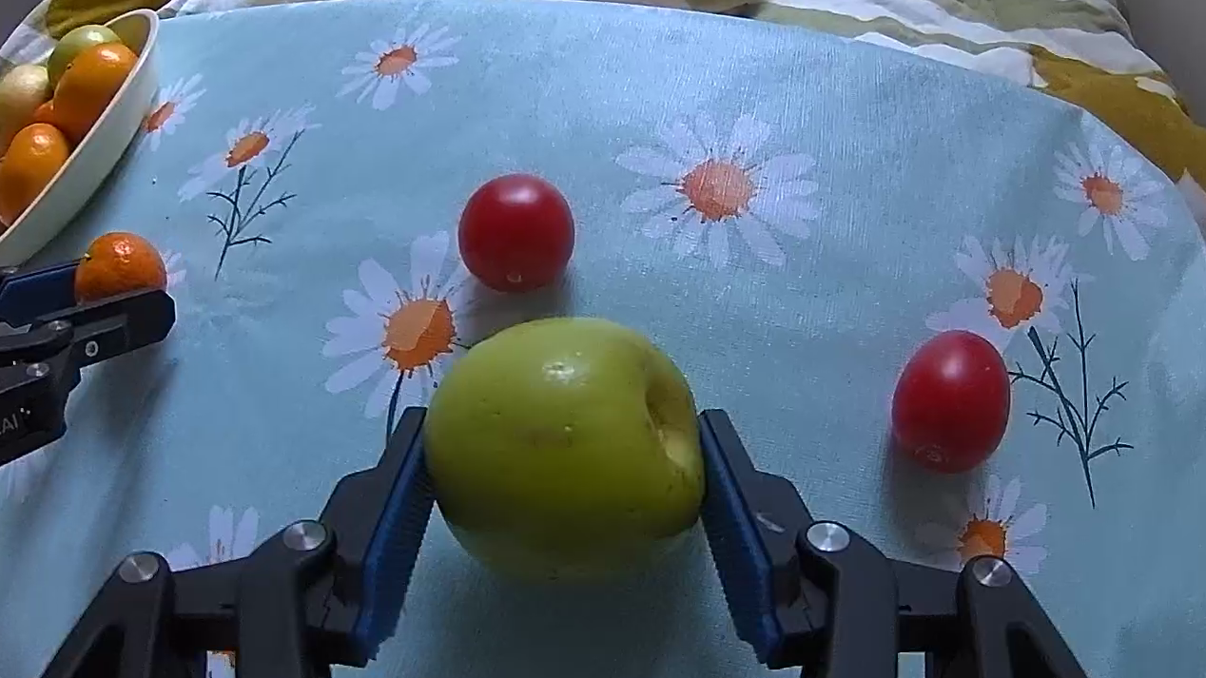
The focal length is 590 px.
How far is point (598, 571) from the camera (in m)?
0.090
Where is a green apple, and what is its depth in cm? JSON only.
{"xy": [561, 432], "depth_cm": 8.8}
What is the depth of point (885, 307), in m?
0.142
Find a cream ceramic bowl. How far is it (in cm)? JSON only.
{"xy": [102, 148], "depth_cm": 21.5}
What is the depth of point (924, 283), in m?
0.143
